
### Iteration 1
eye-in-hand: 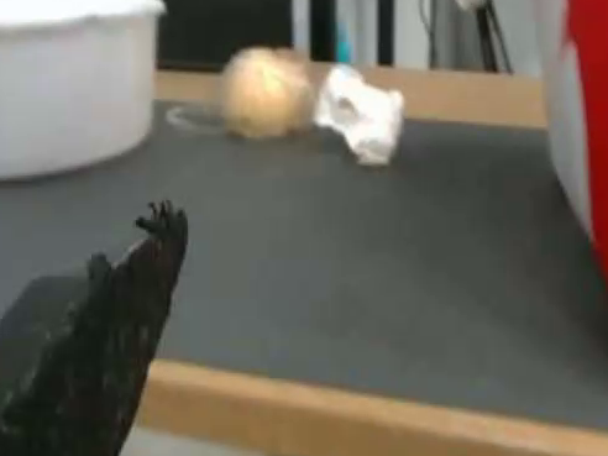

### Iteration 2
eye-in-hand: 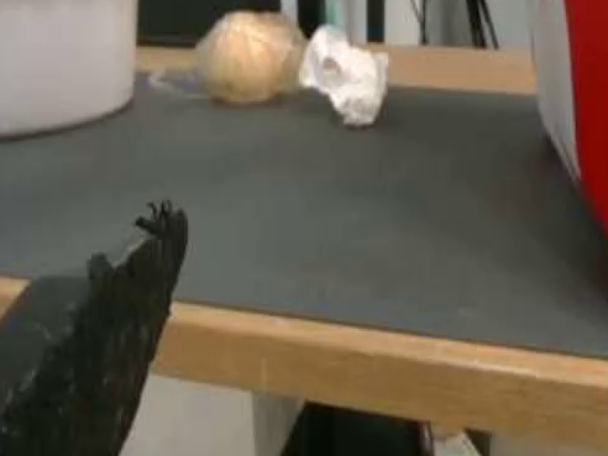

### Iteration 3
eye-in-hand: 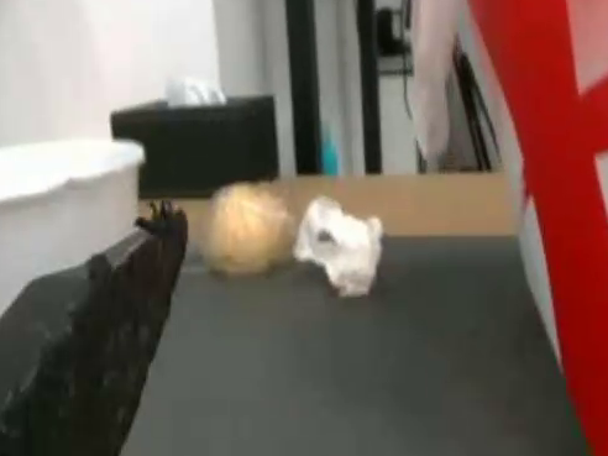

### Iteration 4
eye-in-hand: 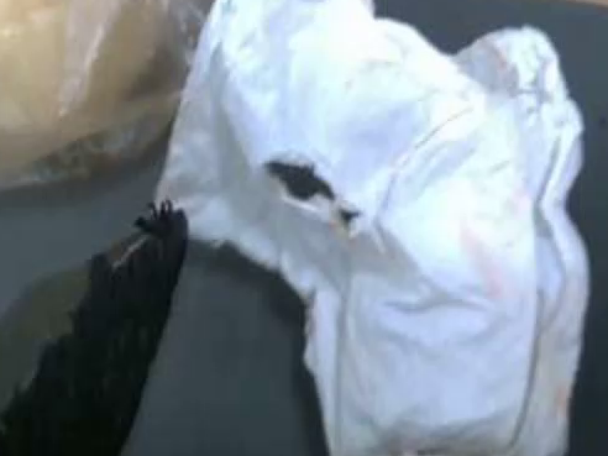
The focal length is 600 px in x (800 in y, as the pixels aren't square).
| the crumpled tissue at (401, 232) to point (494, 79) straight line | 0.034 m |
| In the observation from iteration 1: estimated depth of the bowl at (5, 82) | 0.458 m |
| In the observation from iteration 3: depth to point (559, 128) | 0.234 m |
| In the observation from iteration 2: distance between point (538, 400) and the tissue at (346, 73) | 0.318 m |
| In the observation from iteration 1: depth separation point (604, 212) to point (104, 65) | 0.235 m |
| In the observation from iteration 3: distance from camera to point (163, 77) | 1.007 m |
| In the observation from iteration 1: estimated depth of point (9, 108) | 0.466 m |
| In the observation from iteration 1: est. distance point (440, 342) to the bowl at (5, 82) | 0.344 m |
